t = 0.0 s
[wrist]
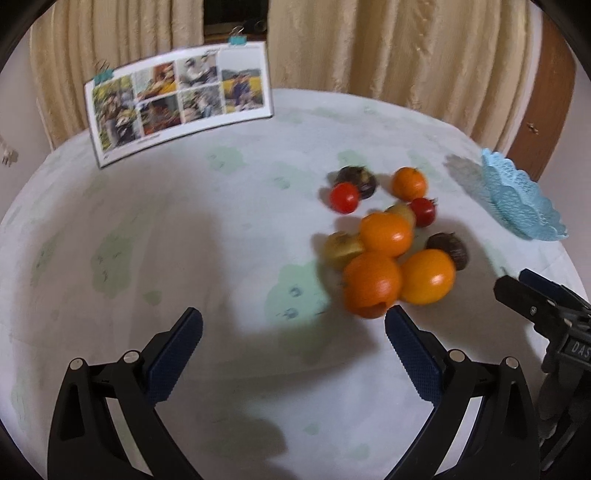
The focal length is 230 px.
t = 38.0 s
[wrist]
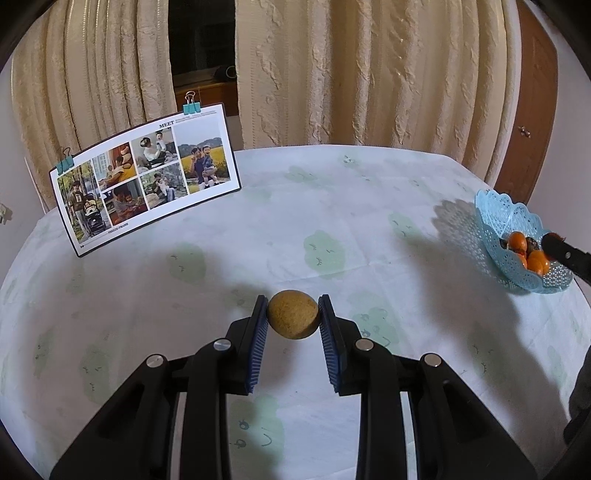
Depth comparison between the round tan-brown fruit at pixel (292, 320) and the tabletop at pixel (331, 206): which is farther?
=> The tabletop
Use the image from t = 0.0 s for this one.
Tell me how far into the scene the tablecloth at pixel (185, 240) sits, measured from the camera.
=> Approximately 6.4 in
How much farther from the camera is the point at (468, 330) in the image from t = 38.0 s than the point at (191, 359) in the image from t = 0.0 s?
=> 2.1 in
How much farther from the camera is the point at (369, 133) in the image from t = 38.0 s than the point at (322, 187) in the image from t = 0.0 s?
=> 18.5 in
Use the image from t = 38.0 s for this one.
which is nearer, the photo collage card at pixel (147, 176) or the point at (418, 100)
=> The photo collage card at pixel (147, 176)
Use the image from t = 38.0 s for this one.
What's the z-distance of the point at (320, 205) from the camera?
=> Approximately 12.3 in
